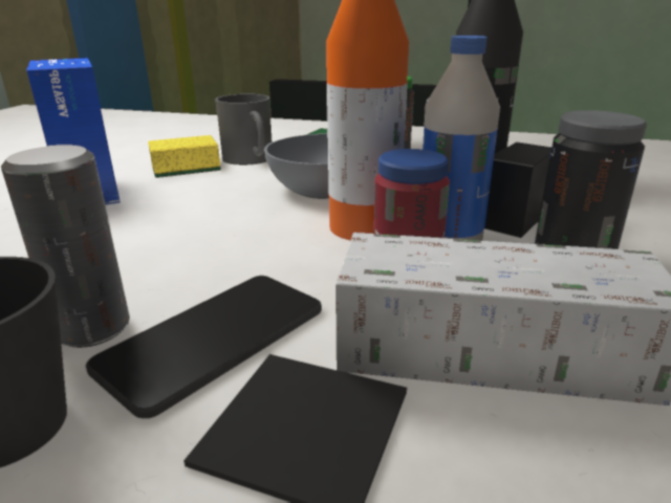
Distance from camera to the box at (x=517, y=189) minus distance to the tile at (x=302, y=433): what is it? 0.221 meters
The jar at (x=411, y=194) and point (x=409, y=294): which is further from the camera? The jar at (x=411, y=194)
How much distance separates the camera from point (x=104, y=266)? 0.352 meters
distance from the jar at (x=411, y=194) to point (x=409, y=294)? 0.140 meters
